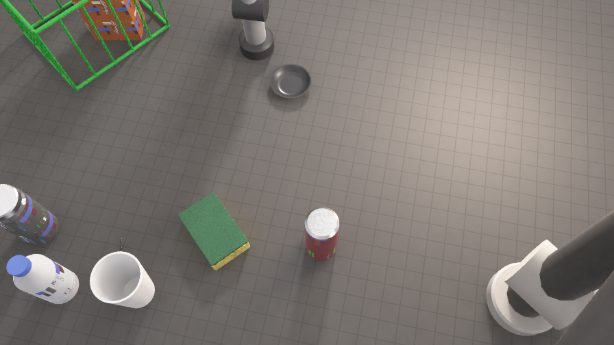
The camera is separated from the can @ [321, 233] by 778mm.
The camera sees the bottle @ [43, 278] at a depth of 781mm.
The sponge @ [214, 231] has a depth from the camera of 885mm.
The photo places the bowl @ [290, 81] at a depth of 1050mm.
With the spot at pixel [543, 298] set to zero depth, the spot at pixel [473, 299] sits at 148mm.
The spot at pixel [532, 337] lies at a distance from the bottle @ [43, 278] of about 775mm.
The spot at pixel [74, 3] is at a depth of 1004mm.
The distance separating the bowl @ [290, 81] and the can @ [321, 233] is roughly 393mm.
